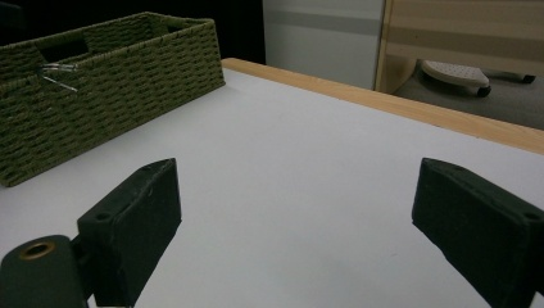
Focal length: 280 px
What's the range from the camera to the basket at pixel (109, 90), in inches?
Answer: Approximately 16.0 in
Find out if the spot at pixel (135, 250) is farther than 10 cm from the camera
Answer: Nope
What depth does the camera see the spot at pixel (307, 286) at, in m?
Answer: Approximately 0.223 m
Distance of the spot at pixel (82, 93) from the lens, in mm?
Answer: Approximately 382 mm
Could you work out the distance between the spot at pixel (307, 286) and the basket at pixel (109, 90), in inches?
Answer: Approximately 14.9 in
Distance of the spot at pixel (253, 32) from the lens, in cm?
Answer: Approximately 148.7 cm
